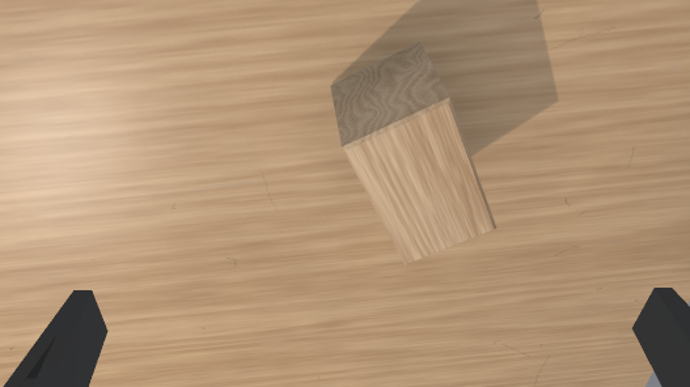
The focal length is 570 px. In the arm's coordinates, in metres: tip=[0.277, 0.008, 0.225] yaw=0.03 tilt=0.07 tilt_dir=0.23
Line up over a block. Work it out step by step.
Block: at (411, 154)
Where the gripper would land: (318, 16)
Offset right in the image: about 0.033 m
Offset up in the image: about -0.034 m
Image right, in the arm's axes = (cos(yaw), sin(yaw)) = (cos(0.03), sin(0.03)) = (1.000, 0.030)
Image up, in the arm's axes = (-sin(yaw), cos(yaw)) = (-0.030, 1.000)
Move = offset right * image right + offset up * image up = 0.033 * (1.000, 0.030) + (-0.034) * (-0.030, 1.000) = (0.034, -0.033) m
New position = tip + move = (0.277, 0.008) + (0.034, -0.033) = (0.311, -0.025) m
Distance to move = sqrt(0.034^2 + (-0.033)^2) = 0.047 m
Already lined up (within 0.02 m)? 0.047 >= 0.02, so no
